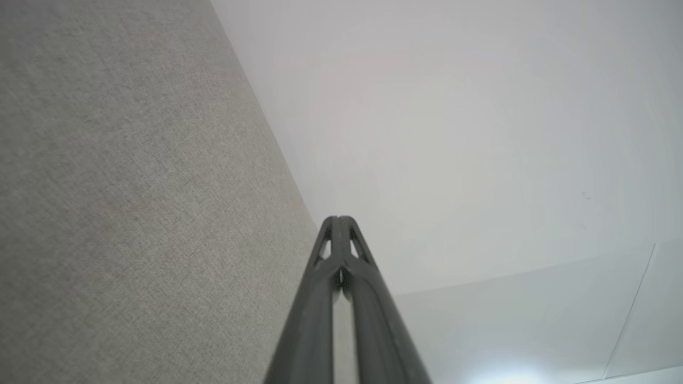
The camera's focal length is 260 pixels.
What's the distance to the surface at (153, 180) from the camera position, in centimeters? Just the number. 18
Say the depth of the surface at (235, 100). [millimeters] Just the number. 309
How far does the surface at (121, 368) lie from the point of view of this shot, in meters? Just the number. 0.13
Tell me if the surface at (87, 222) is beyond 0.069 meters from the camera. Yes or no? yes
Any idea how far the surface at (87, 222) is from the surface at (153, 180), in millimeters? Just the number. 48
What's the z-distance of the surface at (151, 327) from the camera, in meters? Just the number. 0.15
